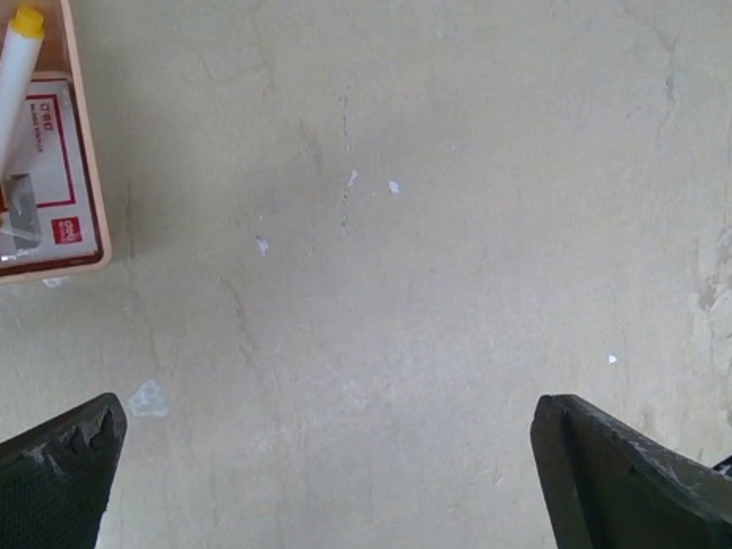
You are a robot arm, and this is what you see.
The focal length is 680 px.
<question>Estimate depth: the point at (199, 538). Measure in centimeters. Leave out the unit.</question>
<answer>30.7</answer>
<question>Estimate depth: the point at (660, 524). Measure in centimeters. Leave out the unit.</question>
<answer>9.5</answer>
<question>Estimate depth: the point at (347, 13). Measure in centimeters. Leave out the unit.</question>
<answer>32.6</answer>
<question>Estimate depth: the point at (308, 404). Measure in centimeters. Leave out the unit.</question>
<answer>32.4</answer>
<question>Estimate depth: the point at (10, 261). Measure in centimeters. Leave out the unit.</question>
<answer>26.2</answer>
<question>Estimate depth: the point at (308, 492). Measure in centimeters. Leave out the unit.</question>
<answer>32.5</answer>
